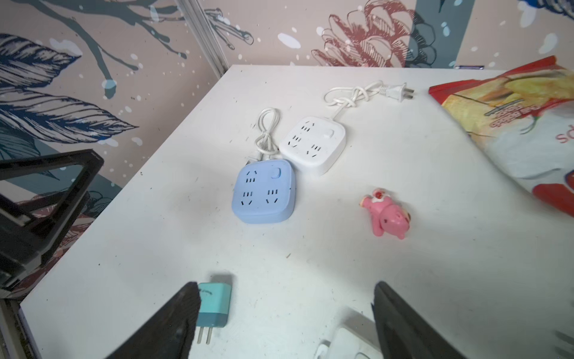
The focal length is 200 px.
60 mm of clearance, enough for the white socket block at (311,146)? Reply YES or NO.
NO

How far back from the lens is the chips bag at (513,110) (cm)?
25.0

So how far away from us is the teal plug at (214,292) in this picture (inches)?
10.1

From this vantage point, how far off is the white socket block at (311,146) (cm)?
33.6

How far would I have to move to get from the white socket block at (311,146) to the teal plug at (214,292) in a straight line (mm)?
243

